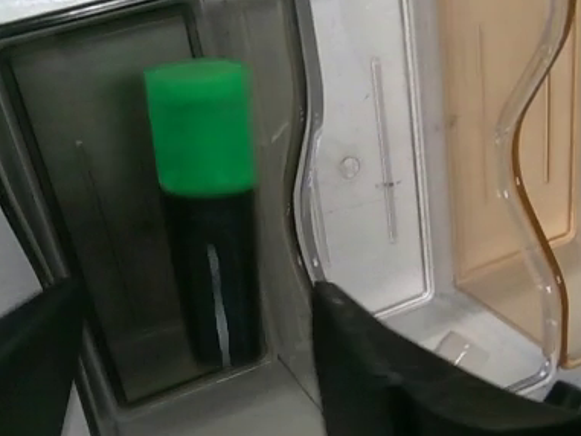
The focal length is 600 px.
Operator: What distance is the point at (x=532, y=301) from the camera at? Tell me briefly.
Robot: 31.0 cm or so.
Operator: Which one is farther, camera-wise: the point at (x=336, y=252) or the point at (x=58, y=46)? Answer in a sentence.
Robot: The point at (x=336, y=252), it's more distant.
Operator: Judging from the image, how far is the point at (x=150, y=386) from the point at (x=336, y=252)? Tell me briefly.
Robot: Roughly 9.3 cm in a straight line.
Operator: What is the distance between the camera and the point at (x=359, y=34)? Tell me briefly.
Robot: Somewhere near 22.5 cm.
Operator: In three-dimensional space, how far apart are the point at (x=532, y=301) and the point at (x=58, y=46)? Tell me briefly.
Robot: About 25.0 cm.
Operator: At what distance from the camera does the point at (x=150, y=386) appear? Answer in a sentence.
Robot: I'd say 23.5 cm.
